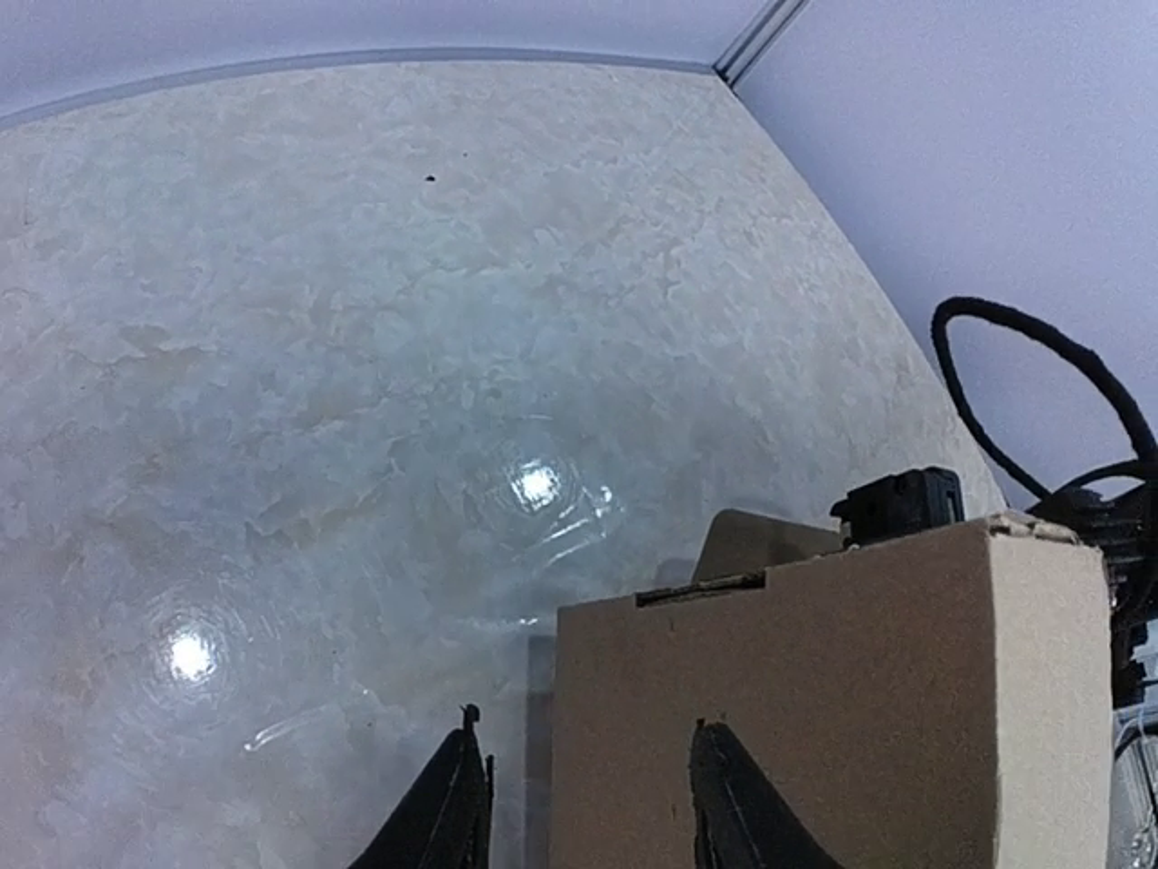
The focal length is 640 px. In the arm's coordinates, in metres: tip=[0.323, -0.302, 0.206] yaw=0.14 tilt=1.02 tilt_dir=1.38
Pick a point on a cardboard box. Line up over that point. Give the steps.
Cardboard box: pixel (914, 683)
Where the gripper would land: (381, 743)
Error right in the picture: about 0.063 m
Error up in the picture: about 0.006 m
Picture right, in the arm's axes = (cos(yaw), sin(yaw)) = (cos(0.14), sin(0.14)) = (0.990, 0.140)
Picture up, in the arm's axes = (-sin(yaw), cos(yaw)) = (-0.140, 0.990)
Move = error right * picture right + error up * picture up = 0.063 * (0.990, 0.140) + 0.006 * (-0.140, 0.990) = (0.062, 0.015) m
New position = tip + move = (0.323, -0.302) + (0.062, 0.015) = (0.385, -0.287) m
Distance to move = sqrt(0.062^2 + 0.015^2) = 0.064 m
Lined up already (within 0.02 m)? 0.064 >= 0.02, so no
